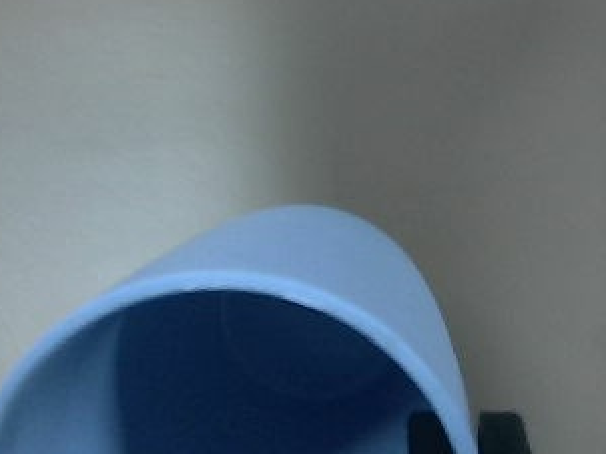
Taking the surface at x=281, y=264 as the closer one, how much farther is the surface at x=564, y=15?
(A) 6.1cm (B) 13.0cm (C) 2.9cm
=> B
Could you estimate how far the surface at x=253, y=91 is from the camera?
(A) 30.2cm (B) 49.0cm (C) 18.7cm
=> A
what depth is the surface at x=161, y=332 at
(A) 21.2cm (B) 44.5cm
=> A
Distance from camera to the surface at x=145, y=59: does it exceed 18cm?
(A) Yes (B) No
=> A
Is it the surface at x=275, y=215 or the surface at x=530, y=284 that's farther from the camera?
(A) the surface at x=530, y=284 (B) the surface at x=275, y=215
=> A
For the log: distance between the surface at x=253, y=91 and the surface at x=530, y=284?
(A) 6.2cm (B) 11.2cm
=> B
